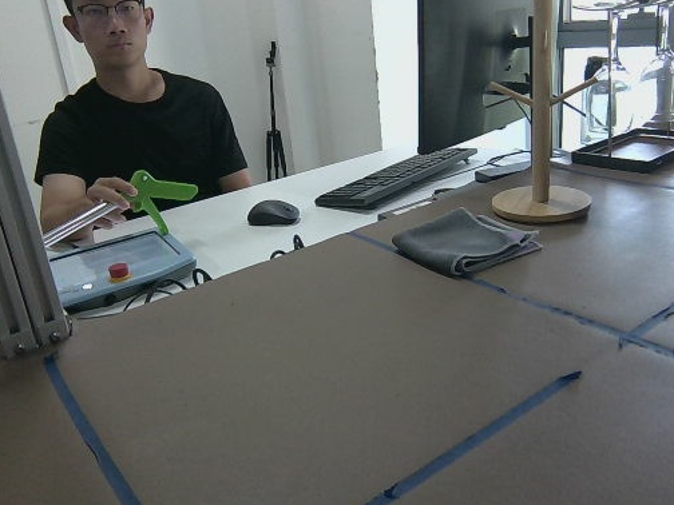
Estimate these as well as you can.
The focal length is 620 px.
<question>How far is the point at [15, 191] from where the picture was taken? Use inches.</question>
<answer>22.1 in</answer>
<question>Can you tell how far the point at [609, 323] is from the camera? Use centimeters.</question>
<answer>55.2 cm</answer>
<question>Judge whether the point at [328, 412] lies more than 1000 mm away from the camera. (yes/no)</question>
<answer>No</answer>
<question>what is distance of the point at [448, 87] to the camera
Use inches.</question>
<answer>41.6 in</answer>
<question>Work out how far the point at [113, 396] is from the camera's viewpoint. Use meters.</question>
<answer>0.524 m</answer>
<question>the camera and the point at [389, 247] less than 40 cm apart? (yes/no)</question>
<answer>No</answer>
